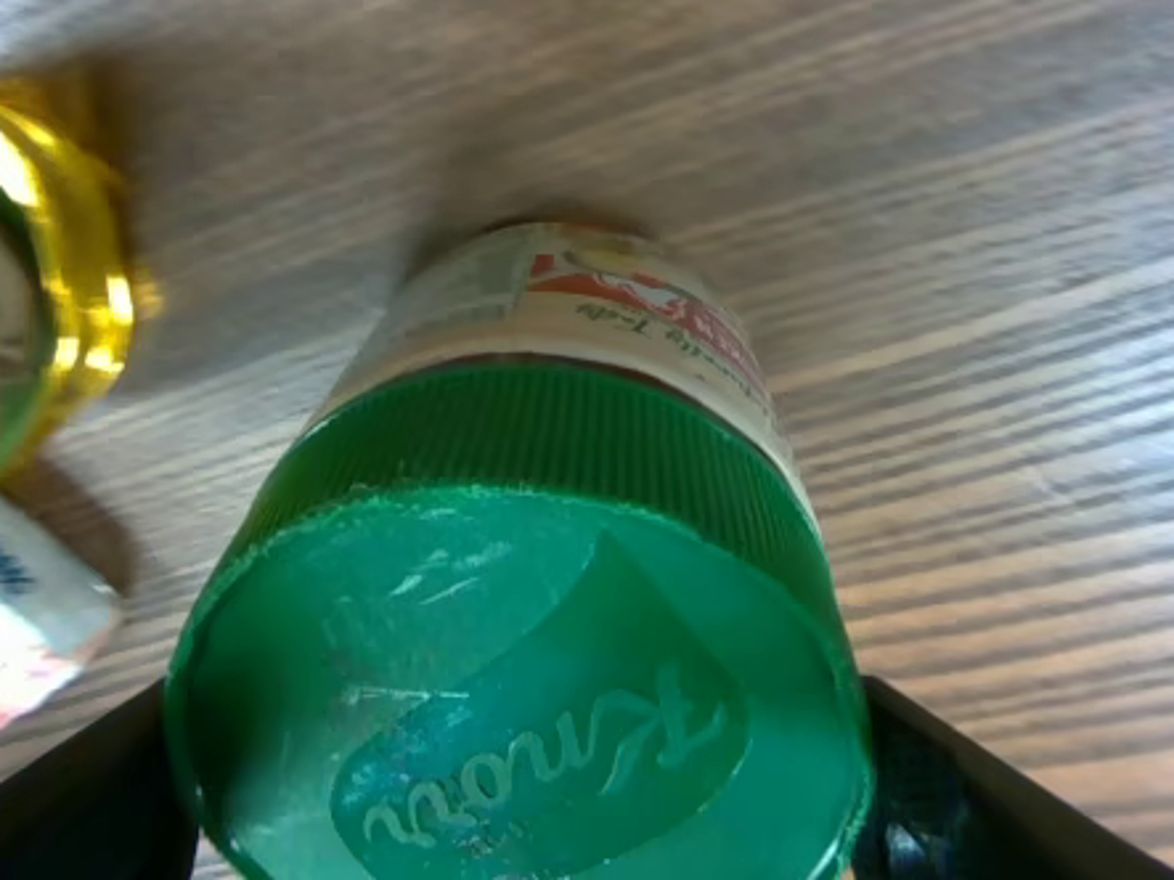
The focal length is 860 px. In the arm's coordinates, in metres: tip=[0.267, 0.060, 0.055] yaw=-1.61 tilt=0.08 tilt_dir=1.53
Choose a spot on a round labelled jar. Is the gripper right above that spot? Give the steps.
Round labelled jar: pixel (512, 682)
Going straight down, the gripper lands at: (522, 716)
Offset right in the image ~ 0.000 m
Offset up in the image ~ 0.018 m
Image right, in the arm's axes = (cos(yaw), sin(yaw)) = (cos(-1.61), sin(-1.61)) = (-0.039, -0.999)
Image up, in the arm's axes = (-sin(yaw), cos(yaw)) = (0.999, -0.039)
Move = offset right * image right + offset up * image up = 0.000 * (-0.039, -0.999) + 0.018 * (0.999, -0.039) = (0.018, -0.001) m
Goal = tip + move = (0.267, 0.060) + (0.018, -0.001) = (0.285, 0.059) m
Length of the move = sqrt(0.018**2 + (-0.001)**2) = 0.018 m
Lined up (within 0.02 m)? 0.018 < 0.02, so yes
